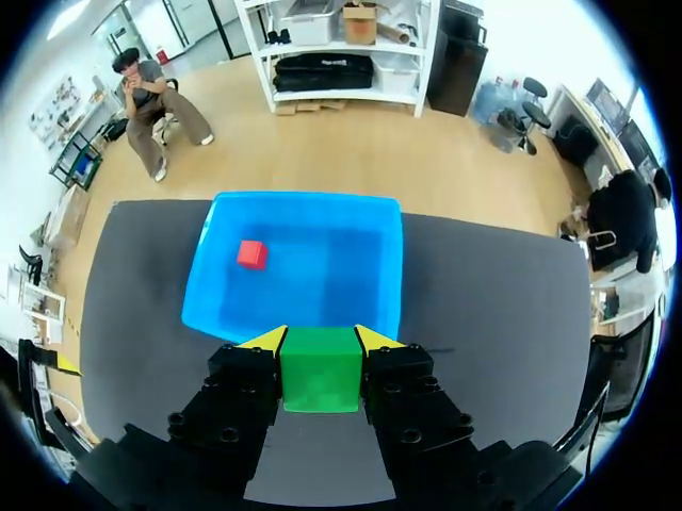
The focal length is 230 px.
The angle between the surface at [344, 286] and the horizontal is 1°.
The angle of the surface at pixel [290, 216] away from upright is 8°.
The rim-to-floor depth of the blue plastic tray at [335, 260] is 2.8 inches.
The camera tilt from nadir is 19°.
